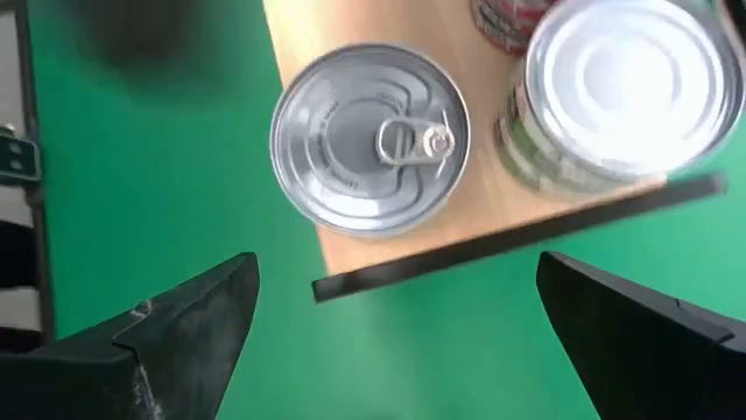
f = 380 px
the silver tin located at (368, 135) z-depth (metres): 0.17
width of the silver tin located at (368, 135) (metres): 0.09
